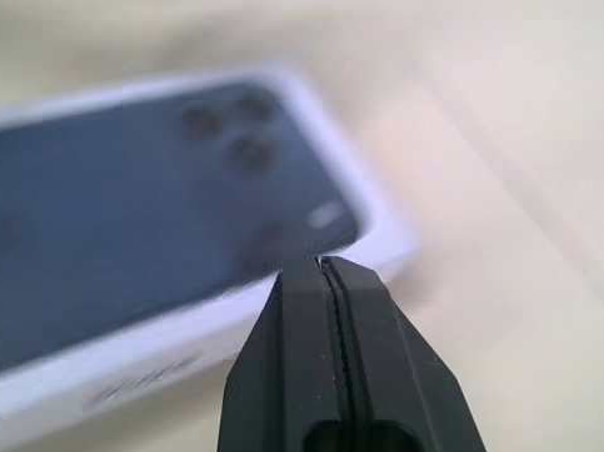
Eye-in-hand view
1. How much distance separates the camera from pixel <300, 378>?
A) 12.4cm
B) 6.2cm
B)
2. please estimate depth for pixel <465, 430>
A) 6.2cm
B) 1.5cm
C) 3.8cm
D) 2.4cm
A)
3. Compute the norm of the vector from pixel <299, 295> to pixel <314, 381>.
1.7cm.
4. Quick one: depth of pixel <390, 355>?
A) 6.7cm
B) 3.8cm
A)
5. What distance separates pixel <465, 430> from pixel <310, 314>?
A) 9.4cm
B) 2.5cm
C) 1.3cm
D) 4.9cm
B)
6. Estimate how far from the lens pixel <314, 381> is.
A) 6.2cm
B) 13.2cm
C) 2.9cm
A)
